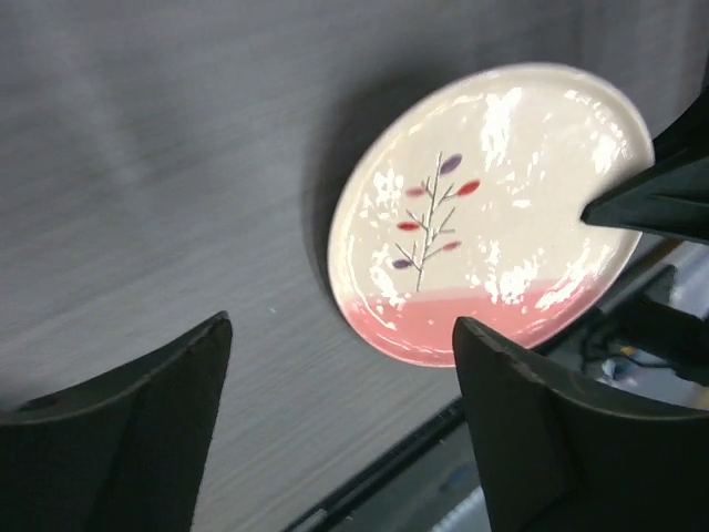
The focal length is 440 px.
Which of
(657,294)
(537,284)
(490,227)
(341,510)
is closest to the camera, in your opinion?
(490,227)

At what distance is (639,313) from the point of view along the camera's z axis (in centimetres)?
52.1

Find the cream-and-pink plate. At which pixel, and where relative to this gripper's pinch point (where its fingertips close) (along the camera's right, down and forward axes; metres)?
(487, 211), offset (0.089, -0.055, 0.131)

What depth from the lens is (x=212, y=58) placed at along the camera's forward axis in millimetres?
207

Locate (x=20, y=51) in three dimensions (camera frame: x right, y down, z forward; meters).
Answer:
(-0.133, -0.086, 0.170)

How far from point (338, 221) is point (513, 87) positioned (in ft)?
0.389

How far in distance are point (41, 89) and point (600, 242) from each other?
0.326 metres

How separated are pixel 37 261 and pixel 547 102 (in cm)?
27.0

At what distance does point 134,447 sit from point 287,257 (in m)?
0.186

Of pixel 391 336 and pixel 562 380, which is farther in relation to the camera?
pixel 391 336

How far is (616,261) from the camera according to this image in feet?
0.987

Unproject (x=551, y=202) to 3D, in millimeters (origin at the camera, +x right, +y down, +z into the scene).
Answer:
(129, -43, 285)

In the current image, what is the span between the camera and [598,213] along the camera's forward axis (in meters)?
0.273

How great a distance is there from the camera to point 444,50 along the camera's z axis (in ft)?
0.911

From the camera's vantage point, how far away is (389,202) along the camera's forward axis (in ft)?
0.832

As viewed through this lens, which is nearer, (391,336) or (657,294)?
(391,336)

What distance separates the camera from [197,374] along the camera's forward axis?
0.113 m

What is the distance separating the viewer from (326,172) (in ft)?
0.847
